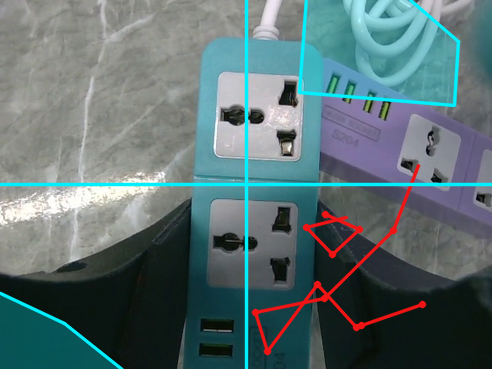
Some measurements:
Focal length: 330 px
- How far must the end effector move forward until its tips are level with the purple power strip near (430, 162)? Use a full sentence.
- The forward offset of the purple power strip near (430, 162) from the gripper's fingertips along the tool axis is 0.034 m.
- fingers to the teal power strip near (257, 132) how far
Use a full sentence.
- The teal power strip near (257, 132) is located 0.038 m from the end effector's fingertips.
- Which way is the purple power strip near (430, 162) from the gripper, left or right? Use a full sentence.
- To reach the purple power strip near (430, 162), the hand has to go right.
